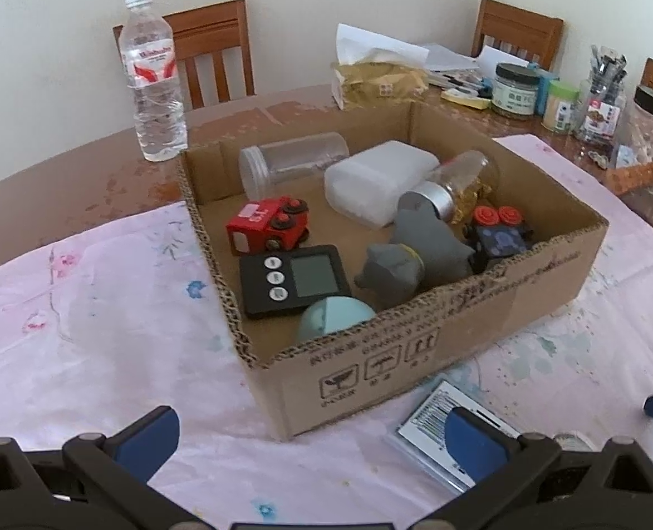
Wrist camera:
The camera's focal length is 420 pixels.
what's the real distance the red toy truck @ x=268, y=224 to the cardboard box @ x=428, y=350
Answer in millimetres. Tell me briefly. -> About 145 millimeters.
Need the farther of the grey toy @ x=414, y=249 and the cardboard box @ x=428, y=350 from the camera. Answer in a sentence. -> The grey toy is the more distant one.
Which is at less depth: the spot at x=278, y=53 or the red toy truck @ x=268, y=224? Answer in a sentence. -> It's the red toy truck @ x=268, y=224.
